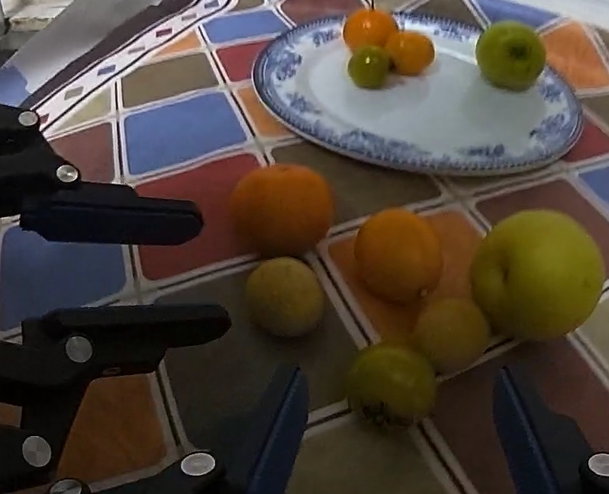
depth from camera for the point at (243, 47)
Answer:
Roughly 34.5 cm from the viewpoint.
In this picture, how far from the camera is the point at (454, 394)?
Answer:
It's about 15.2 cm away.
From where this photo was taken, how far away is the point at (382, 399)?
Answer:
Roughly 13.2 cm.
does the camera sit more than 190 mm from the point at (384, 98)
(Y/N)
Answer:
Y
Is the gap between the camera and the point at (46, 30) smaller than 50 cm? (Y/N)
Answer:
Y
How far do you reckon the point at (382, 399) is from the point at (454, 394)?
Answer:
Around 3.6 cm, point to point.
